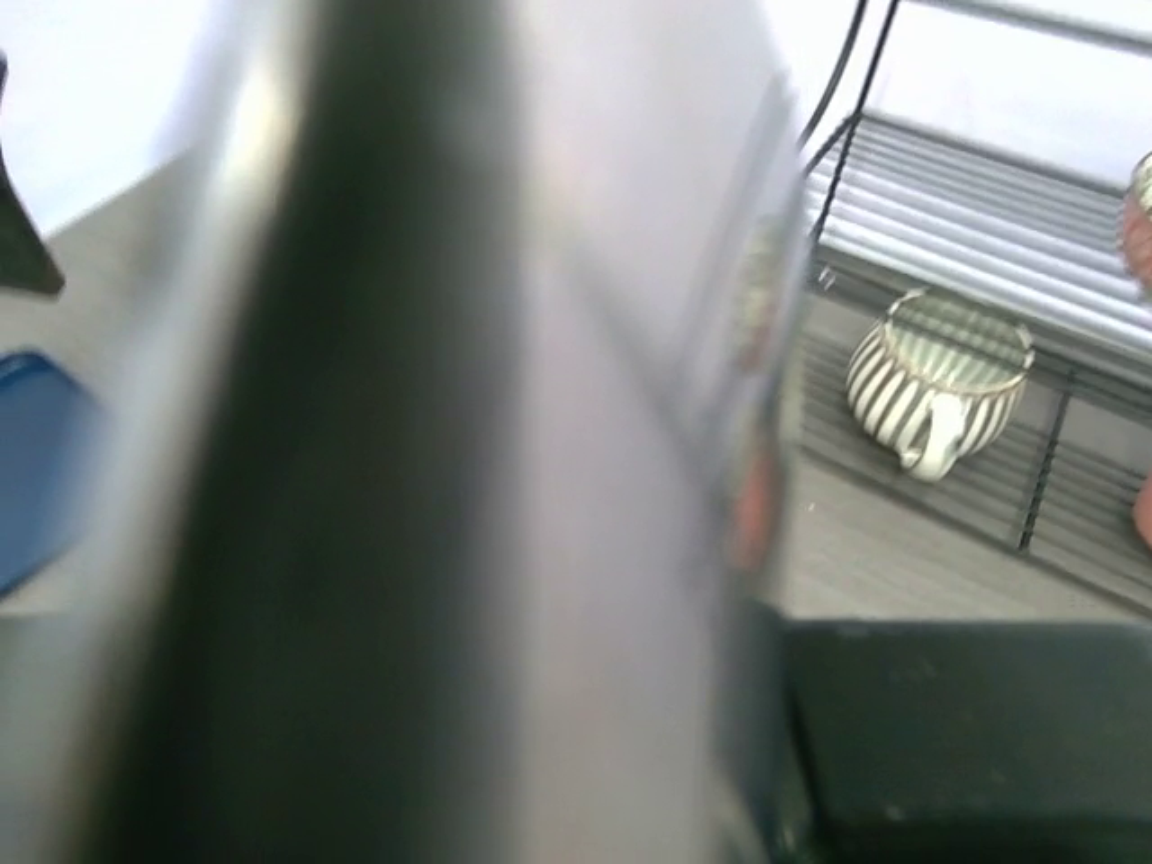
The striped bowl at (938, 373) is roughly 9.5 cm across.
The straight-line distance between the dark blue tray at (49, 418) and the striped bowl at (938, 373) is 58.6 cm.
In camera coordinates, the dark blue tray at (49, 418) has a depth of 49.0 cm.
